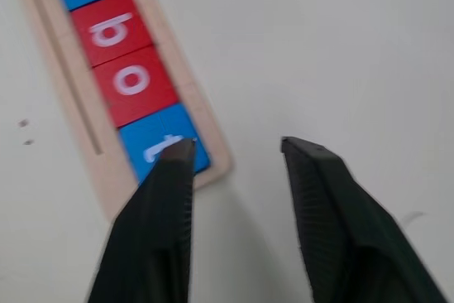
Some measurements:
(1) If the camera rolled a half turn around its lens axis, which side of the image would the red square tile located at <110, 26> be on, left or right?
Solution: right
(2) Starting from the centre of the picture, which direction leads away from the red square tile located at <110, 26>, right or left?
Solution: right
